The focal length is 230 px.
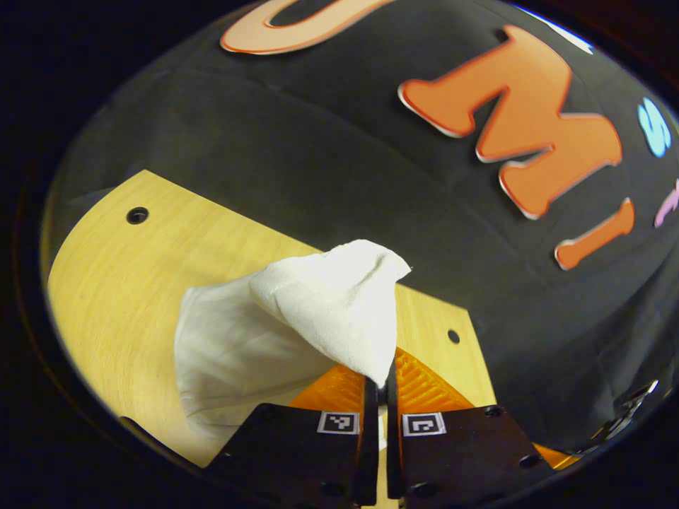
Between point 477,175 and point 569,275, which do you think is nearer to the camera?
point 477,175

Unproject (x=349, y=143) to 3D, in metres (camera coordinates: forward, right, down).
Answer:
(0.312, 0.008, -0.195)

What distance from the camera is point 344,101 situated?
25.5 centimetres

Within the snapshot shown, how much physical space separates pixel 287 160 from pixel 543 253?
59.6cm

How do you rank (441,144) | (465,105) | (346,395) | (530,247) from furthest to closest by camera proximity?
1. (530,247)
2. (441,144)
3. (465,105)
4. (346,395)

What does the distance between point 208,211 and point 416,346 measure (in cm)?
62.0

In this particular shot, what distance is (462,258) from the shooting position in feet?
1.519

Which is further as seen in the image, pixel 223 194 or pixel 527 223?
pixel 223 194

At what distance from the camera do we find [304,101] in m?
0.263

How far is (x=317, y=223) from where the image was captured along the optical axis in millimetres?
472

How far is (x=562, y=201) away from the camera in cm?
25.9

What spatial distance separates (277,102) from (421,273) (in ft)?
1.717

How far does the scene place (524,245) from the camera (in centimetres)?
37.5

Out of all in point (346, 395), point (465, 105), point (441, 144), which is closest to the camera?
point (346, 395)

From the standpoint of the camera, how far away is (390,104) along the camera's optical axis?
0.804 feet

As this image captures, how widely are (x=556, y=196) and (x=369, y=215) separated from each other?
0.374 metres

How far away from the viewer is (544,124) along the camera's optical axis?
0.571 feet

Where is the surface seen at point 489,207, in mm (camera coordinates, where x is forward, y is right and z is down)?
(336, 266, -100)

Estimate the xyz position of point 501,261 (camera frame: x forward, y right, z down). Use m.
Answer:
(0.432, 0.375, 0.017)

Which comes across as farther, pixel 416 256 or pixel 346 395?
pixel 416 256

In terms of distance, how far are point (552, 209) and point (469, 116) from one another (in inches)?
10.45

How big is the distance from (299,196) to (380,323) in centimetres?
36.0

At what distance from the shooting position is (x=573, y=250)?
1.072ft
